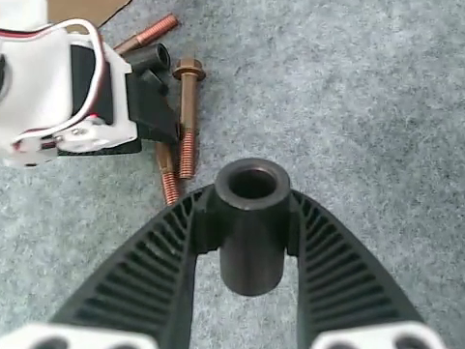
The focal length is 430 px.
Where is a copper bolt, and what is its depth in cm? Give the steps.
Position in the image: (188, 72)
Edge pixels: (189, 58), (189, 178)
Span in pixels = 178 − 58 = 120 px
Actual span ≈ 7.4 cm
Distance = focal length × actual span ÷ span in pixels = 430 × 7.4 ÷ 120 = 26.5 cm
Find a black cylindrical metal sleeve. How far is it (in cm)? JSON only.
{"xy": [150, 57], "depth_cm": 28.1}
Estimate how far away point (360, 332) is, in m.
0.077
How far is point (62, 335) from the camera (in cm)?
7.2
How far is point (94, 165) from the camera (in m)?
0.282
